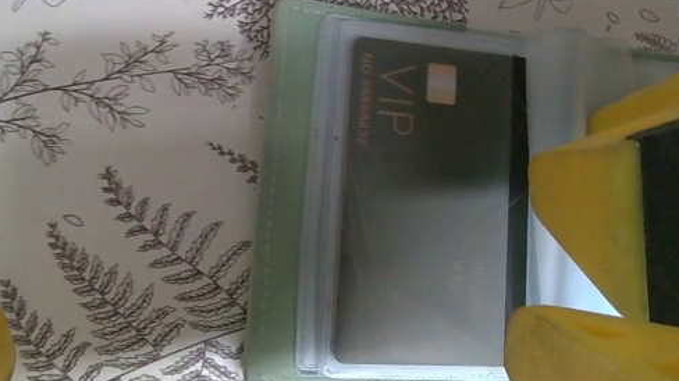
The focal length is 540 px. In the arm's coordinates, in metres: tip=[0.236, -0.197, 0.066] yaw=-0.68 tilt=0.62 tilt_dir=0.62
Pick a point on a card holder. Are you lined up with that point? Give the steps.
Card holder: at (285, 214)
Going straight down, the gripper lands at: (243, 287)
Gap right in the picture ≈ 0.011 m
Gap up in the picture ≈ 0.019 m
Picture right, in the arm's axes = (cos(yaw), sin(yaw)) = (cos(-0.68), sin(-0.68)) = (0.778, -0.629)
Picture up, in the arm's axes = (-sin(yaw), cos(yaw)) = (0.629, 0.778)
Move = gap right · picture right + gap up · picture up = 0.011 · (0.778, -0.629) + 0.019 · (0.629, 0.778) = (0.021, 0.008) m
Target = tip + move = (0.236, -0.197) + (0.021, 0.008) = (0.257, -0.189) m
Length of the move = √(0.021² + 0.008²) = 0.022 m
Lined up (within 0.02 m)? 0.022 ≥ 0.02, so no
